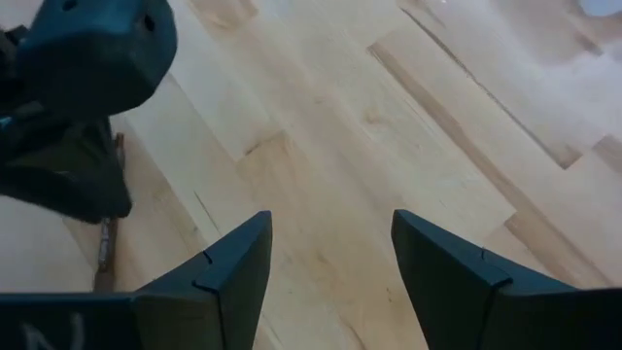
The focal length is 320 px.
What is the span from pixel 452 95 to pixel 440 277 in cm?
18.7

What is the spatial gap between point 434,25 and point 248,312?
0.249 metres

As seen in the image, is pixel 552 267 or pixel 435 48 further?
pixel 435 48

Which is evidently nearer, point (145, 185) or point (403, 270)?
point (403, 270)

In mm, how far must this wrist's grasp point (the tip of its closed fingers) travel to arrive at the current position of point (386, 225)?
111

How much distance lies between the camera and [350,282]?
20.5 centimetres

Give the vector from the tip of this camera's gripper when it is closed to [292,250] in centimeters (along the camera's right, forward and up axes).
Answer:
(-2.3, 10.3, -3.2)

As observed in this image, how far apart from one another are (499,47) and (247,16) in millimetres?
197

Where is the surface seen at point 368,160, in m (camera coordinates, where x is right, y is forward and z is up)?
(0.041, 0.222, 0.010)

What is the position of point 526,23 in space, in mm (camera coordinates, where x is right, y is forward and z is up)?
(164, 238, 115)

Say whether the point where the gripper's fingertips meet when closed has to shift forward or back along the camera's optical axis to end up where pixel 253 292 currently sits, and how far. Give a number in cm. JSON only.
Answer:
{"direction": "back", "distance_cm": 2.9}

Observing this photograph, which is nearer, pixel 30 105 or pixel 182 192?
pixel 30 105

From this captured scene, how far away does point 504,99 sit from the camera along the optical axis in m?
0.225

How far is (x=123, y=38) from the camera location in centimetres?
10.6

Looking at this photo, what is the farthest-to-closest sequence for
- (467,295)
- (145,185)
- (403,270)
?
(145,185) > (403,270) > (467,295)

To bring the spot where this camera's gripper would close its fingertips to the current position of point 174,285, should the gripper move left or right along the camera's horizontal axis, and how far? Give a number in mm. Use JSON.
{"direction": "left", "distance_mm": 36}

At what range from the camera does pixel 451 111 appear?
0.226m

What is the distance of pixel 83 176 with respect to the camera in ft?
0.565

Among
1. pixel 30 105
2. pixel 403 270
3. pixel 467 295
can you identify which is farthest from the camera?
pixel 30 105

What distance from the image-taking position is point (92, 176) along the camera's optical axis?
0.172m

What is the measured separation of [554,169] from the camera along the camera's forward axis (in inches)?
8.34

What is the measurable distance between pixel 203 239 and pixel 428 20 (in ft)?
0.767

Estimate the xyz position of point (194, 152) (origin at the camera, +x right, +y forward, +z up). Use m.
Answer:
(-0.085, 0.232, 0.017)

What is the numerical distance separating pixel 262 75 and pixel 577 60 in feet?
0.761

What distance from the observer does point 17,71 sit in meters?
0.112

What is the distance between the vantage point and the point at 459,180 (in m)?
0.215

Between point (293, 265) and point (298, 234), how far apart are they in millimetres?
21
